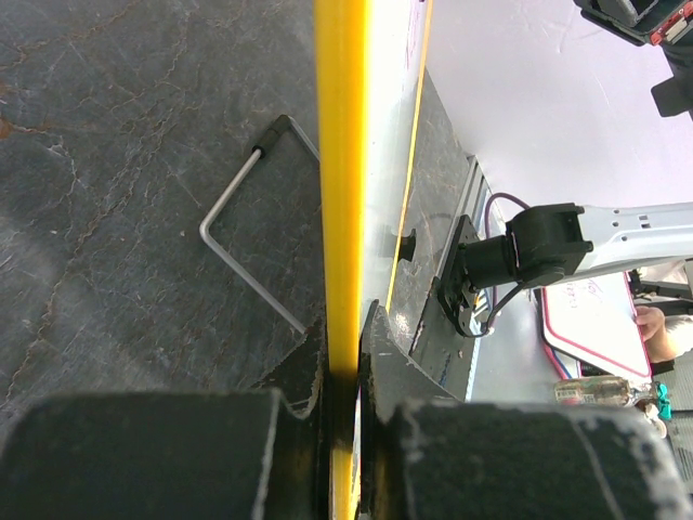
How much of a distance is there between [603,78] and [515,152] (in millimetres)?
169

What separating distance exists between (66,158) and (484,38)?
662 mm

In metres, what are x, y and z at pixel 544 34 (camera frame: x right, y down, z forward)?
(0.294, -0.349, 0.647)

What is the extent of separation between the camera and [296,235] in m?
0.312

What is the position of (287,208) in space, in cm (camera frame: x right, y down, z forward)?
(-4.8, -3.8, 31.1)

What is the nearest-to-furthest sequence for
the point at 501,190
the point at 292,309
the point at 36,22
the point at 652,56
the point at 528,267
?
1. the point at 36,22
2. the point at 292,309
3. the point at 528,267
4. the point at 652,56
5. the point at 501,190

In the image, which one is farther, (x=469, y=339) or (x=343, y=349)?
(x=469, y=339)

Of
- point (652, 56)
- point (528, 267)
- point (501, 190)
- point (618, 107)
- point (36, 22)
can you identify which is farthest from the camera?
point (501, 190)

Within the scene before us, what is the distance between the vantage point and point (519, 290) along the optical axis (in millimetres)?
532

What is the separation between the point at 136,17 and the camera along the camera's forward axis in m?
0.242

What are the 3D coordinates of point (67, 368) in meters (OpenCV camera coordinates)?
(-0.116, 0.044, 0.171)

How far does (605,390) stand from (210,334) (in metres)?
0.772

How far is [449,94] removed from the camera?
0.728m

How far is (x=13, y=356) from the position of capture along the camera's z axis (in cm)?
15.8

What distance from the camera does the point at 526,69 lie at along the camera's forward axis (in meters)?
0.679

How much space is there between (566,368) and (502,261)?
1.790ft

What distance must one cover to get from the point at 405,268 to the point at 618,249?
0.770 ft

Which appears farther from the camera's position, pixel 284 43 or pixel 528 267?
pixel 528 267

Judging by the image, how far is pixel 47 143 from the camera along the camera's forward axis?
0.610ft

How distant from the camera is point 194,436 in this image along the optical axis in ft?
0.101

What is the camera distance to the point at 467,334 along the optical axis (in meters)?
0.515

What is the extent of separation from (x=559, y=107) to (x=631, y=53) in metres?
0.117

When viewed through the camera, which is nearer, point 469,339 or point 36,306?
point 36,306
